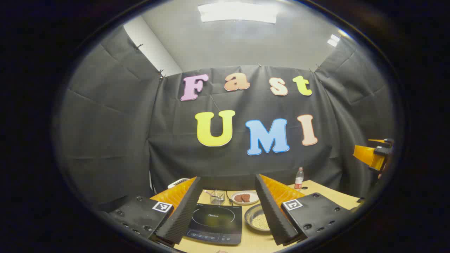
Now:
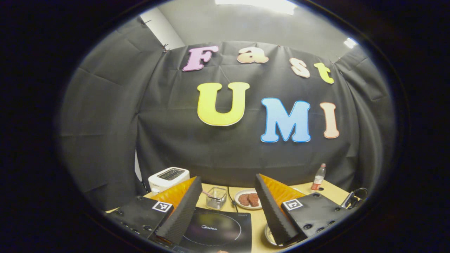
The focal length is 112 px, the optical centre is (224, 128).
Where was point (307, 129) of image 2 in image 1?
[285, 141]
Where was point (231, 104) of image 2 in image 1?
[222, 129]
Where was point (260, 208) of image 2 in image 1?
[251, 203]
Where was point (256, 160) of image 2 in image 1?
[246, 168]
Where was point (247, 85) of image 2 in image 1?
[233, 113]
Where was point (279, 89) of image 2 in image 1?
[260, 111]
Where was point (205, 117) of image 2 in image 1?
[204, 140]
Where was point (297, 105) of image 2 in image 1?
[276, 123]
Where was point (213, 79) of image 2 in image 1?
[207, 107]
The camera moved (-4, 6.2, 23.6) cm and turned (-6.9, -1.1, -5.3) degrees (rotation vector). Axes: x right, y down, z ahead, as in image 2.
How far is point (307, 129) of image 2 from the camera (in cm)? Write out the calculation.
In image 1: (285, 141)
Lens distortion: too large to triangulate
Depth by eye ~ 62.4 cm
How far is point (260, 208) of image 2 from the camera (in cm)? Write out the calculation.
In image 1: (251, 203)
Lens distortion: too large to triangulate
Depth by eye ~ 38.4 cm
